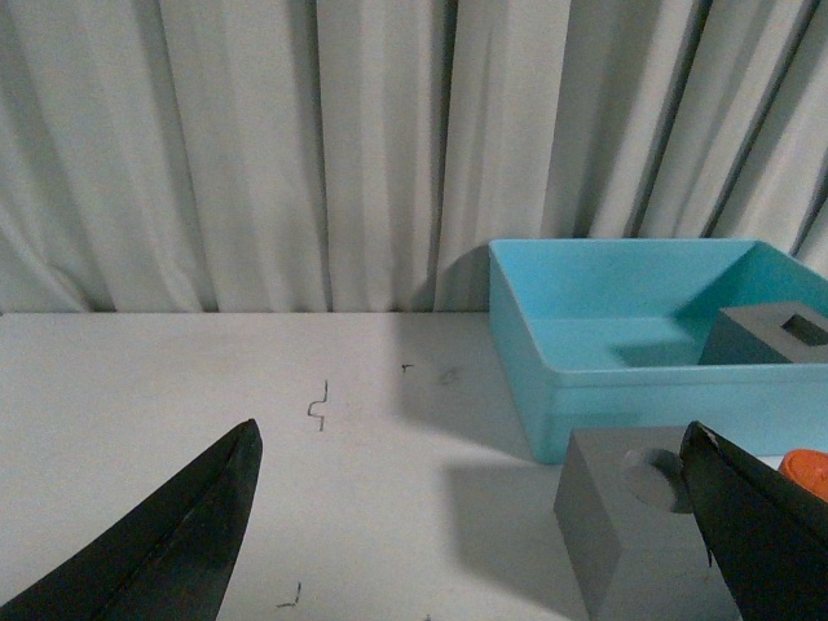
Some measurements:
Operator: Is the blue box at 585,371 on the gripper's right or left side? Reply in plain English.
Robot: In this image, the blue box at 585,371 sits on the gripper's right.
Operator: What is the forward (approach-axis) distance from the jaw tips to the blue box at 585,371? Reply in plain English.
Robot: Only counting the approach direction, the blue box at 585,371 is forward of the fingertip plane by 211mm.
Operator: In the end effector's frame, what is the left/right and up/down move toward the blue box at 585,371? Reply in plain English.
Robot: To center the blue box at 585,371 on the tool axis, the gripper moves 110mm to the right and 140mm down.
